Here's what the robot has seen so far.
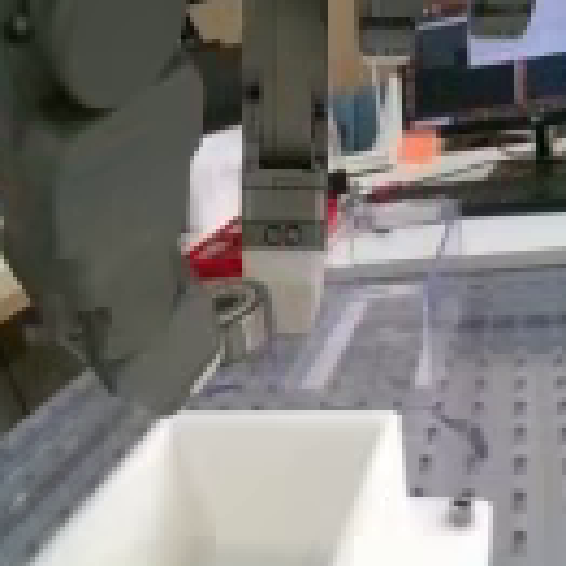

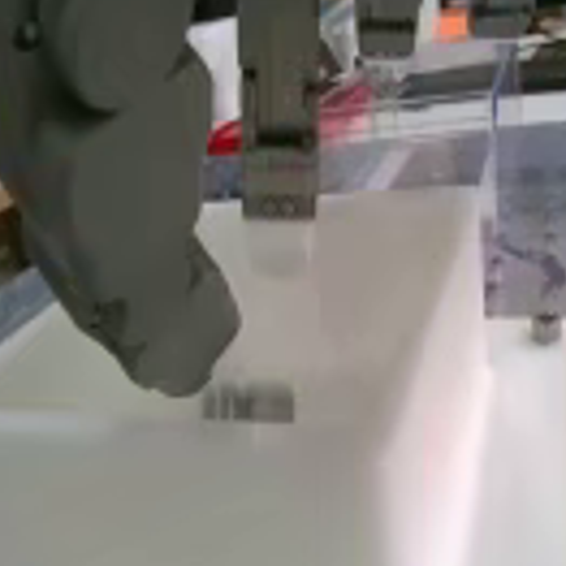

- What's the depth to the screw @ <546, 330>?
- Around 219 millimeters.
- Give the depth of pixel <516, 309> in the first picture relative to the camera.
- Around 469 millimeters.
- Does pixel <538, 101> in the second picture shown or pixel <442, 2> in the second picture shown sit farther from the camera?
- Pixel <442, 2> in the second picture shown.
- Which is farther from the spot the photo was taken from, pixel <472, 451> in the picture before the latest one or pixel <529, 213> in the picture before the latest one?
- Pixel <529, 213> in the picture before the latest one.
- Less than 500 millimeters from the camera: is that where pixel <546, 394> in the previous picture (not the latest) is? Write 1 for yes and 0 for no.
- 1
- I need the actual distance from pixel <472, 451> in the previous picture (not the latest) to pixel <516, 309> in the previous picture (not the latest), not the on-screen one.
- Around 182 millimeters.
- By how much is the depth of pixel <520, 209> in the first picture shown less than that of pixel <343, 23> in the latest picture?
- 267 millimeters.
